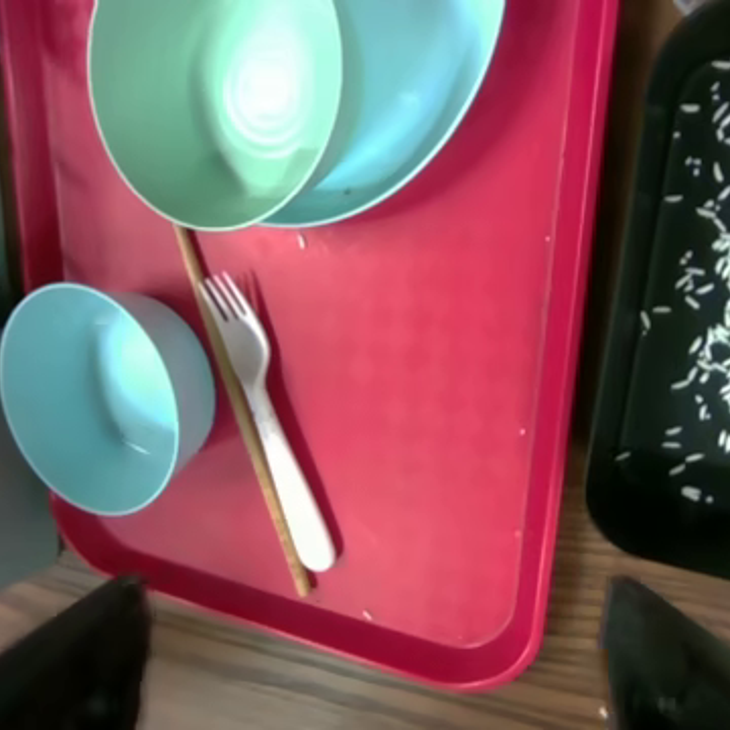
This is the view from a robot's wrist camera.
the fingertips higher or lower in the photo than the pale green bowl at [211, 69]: Lower
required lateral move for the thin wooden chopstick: Left
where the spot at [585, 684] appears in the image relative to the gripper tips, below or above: Below
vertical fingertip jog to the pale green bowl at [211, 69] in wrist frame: Up 69 mm
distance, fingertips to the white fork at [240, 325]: 245 mm
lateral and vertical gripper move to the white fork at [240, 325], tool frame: Left 68 mm, down 47 mm
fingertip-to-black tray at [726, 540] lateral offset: Right 135 mm
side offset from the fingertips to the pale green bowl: Left 77 mm
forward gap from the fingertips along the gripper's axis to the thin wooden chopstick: 211 mm
